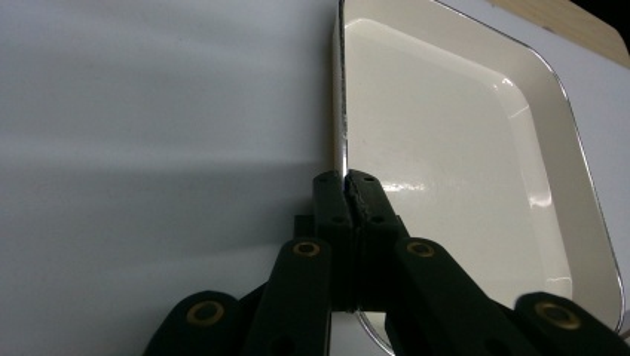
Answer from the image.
Query: Where in the image can you see the shallow white square enamel dish?
Result: (x=462, y=141)
Query: is the spot at pixel (x=494, y=88) further away than 0.3 m from cam
Result: no
